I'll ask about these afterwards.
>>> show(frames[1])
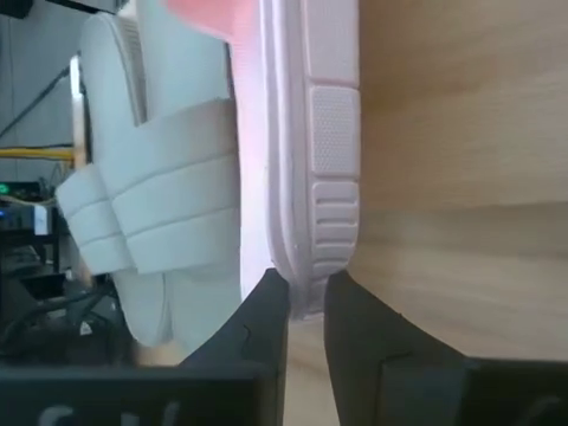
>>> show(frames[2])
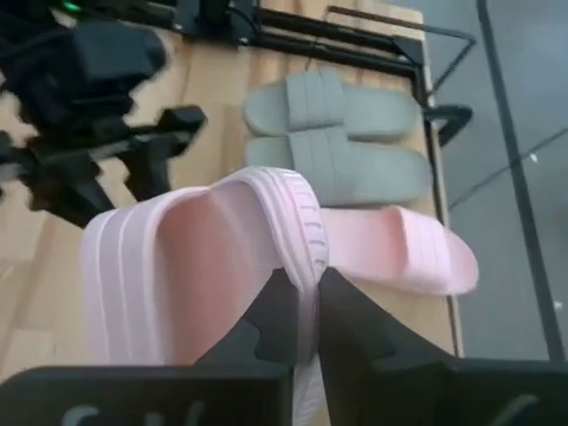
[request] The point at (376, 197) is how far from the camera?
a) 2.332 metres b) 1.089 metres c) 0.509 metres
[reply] c
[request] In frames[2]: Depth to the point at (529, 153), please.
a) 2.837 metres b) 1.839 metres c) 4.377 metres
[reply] b
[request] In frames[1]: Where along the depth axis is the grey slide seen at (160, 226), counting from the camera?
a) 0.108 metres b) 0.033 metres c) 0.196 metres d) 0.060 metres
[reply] c
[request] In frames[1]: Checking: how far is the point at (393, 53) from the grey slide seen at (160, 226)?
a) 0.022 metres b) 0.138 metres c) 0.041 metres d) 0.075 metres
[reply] b
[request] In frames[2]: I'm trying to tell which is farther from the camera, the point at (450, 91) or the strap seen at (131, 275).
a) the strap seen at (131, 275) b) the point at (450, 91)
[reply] b
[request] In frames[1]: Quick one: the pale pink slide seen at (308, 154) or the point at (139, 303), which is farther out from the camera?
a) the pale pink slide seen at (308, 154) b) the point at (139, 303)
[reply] b
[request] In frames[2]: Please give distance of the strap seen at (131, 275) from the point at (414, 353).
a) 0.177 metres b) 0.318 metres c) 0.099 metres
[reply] c
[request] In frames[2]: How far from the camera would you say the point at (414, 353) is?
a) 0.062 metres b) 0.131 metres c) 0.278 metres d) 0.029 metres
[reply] a
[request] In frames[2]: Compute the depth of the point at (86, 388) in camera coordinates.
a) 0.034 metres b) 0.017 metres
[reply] a
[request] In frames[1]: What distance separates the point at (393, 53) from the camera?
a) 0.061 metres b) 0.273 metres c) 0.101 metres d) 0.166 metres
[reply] d
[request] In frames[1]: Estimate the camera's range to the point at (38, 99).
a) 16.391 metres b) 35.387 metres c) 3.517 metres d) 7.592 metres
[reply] c
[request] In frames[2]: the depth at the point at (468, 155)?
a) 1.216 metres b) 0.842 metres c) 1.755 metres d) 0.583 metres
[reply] c
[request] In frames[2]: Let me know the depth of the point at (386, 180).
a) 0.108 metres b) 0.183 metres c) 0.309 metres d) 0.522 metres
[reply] d
